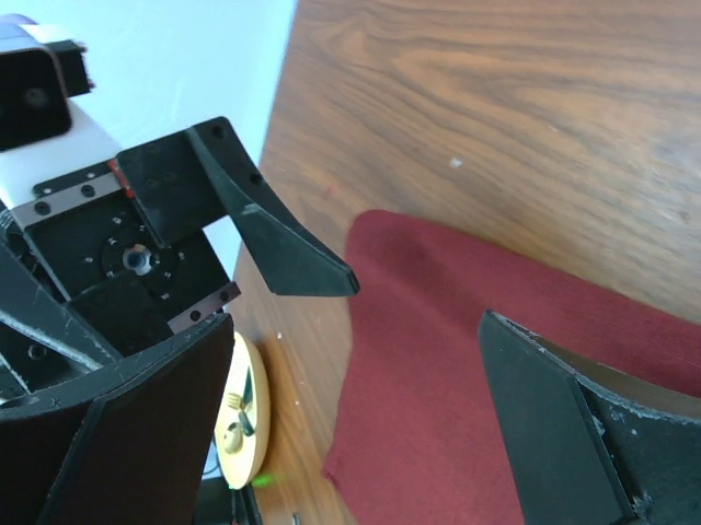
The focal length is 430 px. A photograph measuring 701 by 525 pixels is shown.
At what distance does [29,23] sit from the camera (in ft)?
0.609

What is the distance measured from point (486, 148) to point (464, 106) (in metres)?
0.037

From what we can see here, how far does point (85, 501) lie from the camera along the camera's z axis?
0.071 m

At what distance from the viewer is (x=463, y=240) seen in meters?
0.260

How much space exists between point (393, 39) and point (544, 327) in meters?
0.261

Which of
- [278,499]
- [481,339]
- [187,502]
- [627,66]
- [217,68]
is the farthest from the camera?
[217,68]

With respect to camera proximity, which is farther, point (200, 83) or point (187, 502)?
point (200, 83)

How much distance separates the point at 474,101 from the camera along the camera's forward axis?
265mm

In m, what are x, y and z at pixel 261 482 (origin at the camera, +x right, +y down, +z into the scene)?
(-0.125, 0.272, 0.544)

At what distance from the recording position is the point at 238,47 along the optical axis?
0.552 meters

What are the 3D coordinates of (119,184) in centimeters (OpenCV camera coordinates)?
(-11.8, -4.2, 21.0)

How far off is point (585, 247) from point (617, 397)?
0.142 metres

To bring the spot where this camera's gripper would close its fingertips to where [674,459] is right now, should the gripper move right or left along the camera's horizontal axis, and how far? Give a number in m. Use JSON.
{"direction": "right", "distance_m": 0.044}

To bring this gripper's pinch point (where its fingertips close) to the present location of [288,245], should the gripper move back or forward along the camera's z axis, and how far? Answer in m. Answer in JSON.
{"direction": "forward", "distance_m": 0.061}

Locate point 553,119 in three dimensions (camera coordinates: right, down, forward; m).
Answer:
(0.099, -0.076, 0.217)

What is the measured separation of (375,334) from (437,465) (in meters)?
0.106

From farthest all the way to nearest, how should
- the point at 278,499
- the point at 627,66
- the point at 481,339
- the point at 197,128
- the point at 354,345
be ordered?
the point at 278,499 → the point at 354,345 → the point at 197,128 → the point at 627,66 → the point at 481,339

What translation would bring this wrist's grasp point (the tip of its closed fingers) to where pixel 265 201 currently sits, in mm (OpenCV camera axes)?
(-45, -52, 65)

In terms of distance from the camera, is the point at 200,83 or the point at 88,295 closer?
the point at 88,295

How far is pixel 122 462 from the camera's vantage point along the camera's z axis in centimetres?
8.0

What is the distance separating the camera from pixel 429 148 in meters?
0.299

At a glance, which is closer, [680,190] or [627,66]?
[680,190]

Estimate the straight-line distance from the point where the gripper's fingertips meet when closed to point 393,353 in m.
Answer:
0.173

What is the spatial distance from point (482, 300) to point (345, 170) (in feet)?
0.681

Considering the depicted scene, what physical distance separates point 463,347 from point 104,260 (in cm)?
19.8

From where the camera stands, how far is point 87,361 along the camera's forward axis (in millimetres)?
145

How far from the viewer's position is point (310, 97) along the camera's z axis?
0.480 meters
